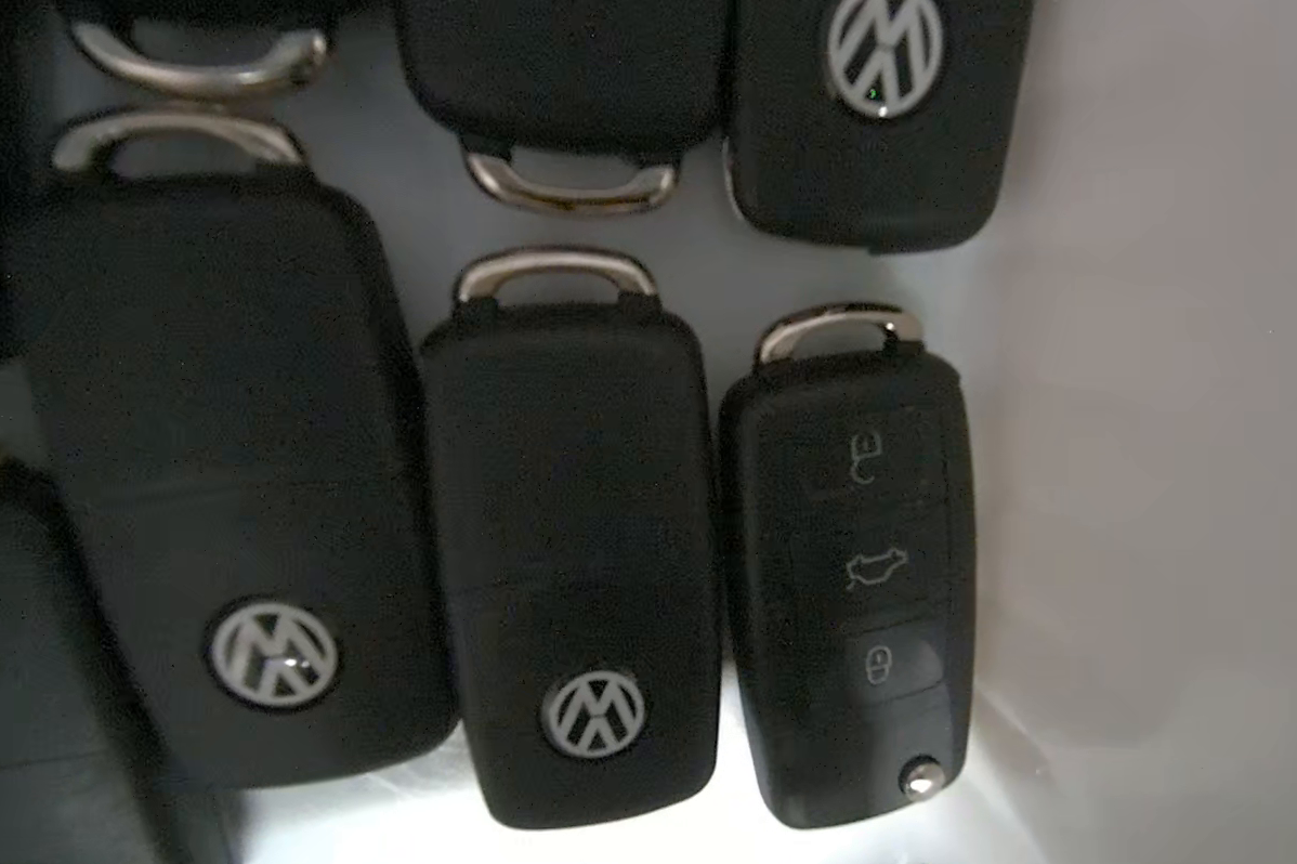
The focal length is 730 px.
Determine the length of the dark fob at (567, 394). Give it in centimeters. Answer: Roughly 6.6 cm.
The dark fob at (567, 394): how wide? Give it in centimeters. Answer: Roughly 3.1 cm.
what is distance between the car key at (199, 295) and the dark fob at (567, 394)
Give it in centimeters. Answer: Roughly 3.4 cm.
